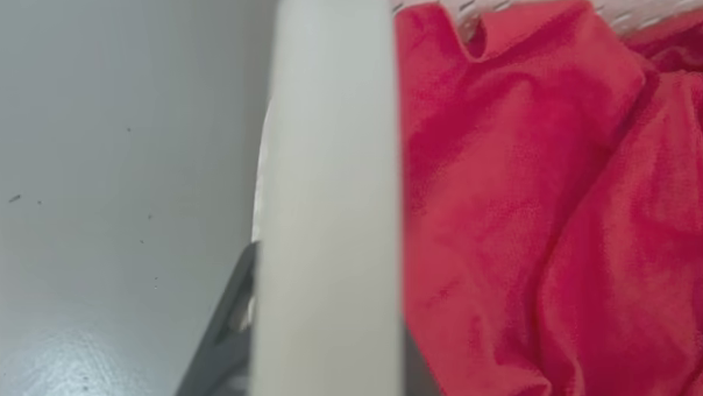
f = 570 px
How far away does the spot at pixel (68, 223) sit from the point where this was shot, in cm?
18.3 cm
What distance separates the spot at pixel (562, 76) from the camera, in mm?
177 mm
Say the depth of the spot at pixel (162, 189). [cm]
19.1 cm
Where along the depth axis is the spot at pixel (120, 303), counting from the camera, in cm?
18.6 cm
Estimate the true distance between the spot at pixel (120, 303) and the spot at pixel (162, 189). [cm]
4.1 cm
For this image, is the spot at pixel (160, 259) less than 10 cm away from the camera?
no
